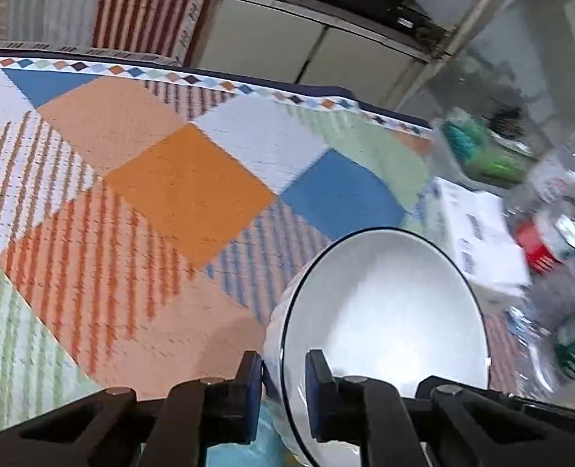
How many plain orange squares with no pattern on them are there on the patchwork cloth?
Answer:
There is one plain orange square.
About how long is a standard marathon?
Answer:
About 42 kilometres
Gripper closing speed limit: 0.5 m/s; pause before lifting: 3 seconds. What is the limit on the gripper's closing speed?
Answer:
0.5 m/s
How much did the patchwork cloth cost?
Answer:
Can't tell from the photo.
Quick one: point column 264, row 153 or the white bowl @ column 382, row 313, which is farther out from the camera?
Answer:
point column 264, row 153
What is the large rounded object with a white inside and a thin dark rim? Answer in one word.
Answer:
Bowl
